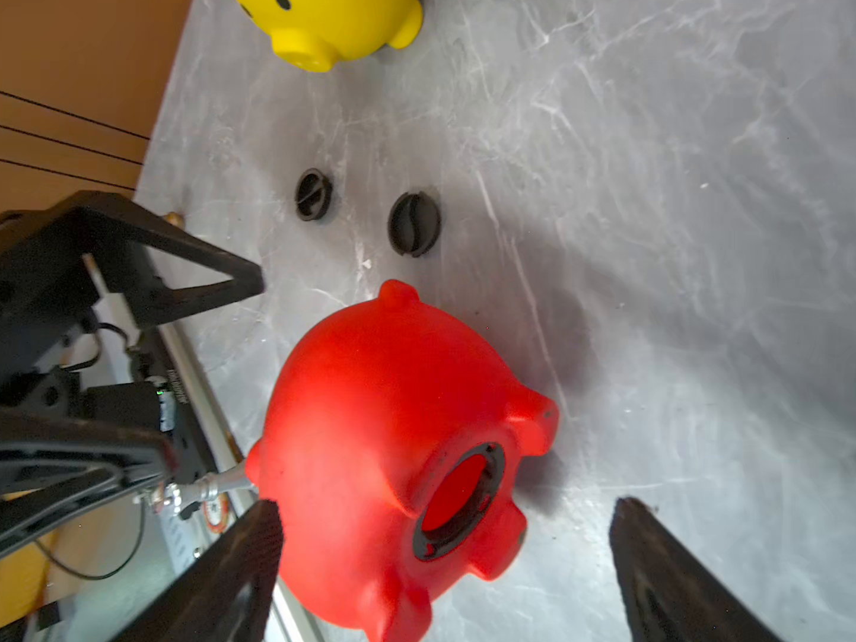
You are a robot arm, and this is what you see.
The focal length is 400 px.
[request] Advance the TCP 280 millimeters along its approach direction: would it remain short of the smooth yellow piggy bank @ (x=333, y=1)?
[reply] Nope
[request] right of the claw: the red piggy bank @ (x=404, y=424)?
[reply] Nope
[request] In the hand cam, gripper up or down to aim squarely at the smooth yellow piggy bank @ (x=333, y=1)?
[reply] up
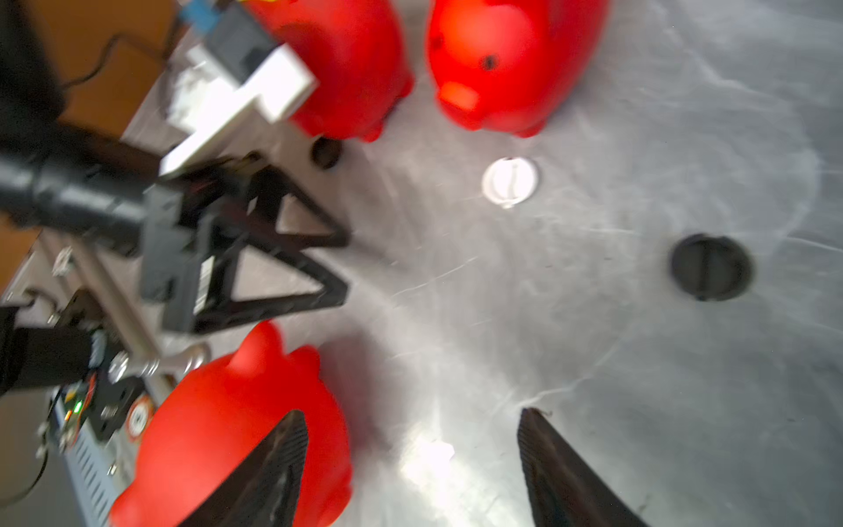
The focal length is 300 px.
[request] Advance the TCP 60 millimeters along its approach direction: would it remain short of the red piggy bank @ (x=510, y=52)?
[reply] Yep
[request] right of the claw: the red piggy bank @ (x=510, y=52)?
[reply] Yep
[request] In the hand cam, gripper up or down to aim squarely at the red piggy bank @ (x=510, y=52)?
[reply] up
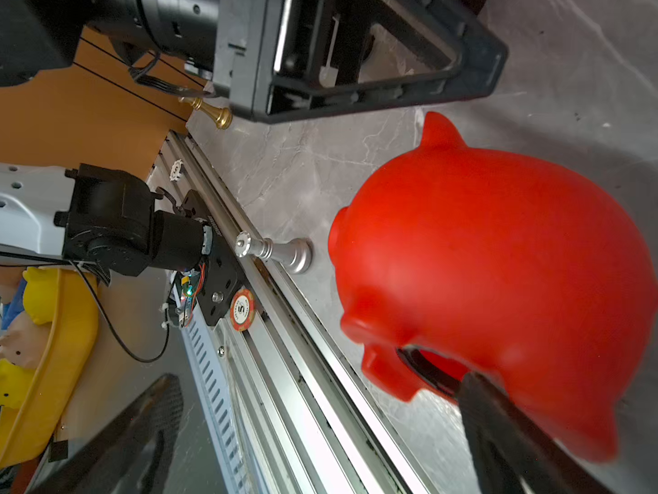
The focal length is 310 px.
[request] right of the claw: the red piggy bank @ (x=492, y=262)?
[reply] Yep
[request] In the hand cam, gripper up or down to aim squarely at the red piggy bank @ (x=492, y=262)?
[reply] up
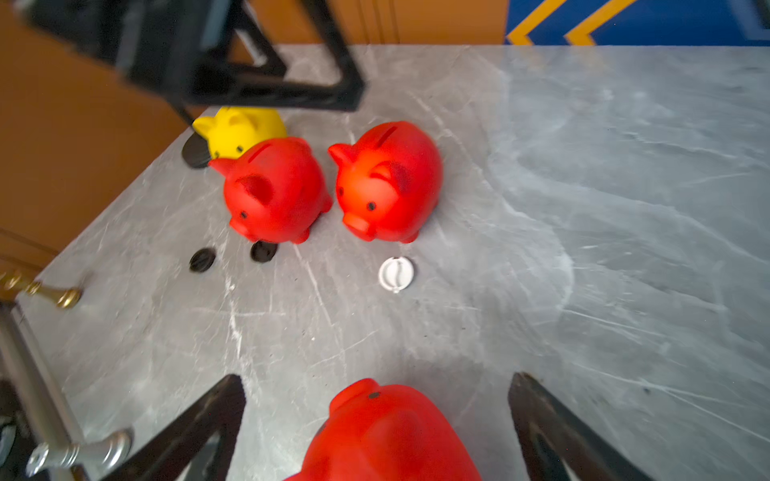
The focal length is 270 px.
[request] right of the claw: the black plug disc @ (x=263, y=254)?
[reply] Nope
